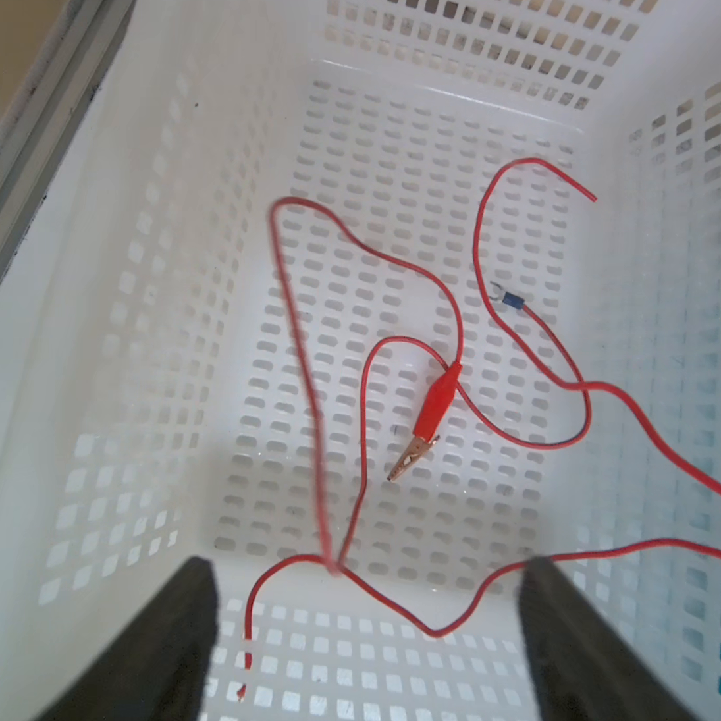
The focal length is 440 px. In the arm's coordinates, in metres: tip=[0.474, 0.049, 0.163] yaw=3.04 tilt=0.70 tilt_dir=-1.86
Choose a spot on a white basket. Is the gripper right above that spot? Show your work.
White basket: pixel (347, 73)
Spot straight below the gripper: (324, 498)
Error right in the image ~ 0.011 m
Error up in the image ~ 0.230 m
Image right, in the arm's axes = (cos(yaw), sin(yaw)) = (cos(3.04), sin(3.04)) = (-0.995, 0.101)
Image up, in the arm's axes = (-sin(yaw), cos(yaw)) = (-0.101, -0.995)
Move = error right * image right + error up * image up = 0.011 * (-0.995, 0.101) + 0.230 * (-0.101, -0.995) = (-0.034, -0.228) m
Target = tip + move = (0.474, 0.049) + (-0.034, -0.228) = (0.440, -0.179) m
Distance to move = sqrt((-0.034)**2 + (-0.228)**2) = 0.231 m
Lined up (within 0.02 m)? 0.231 >= 0.02, so no
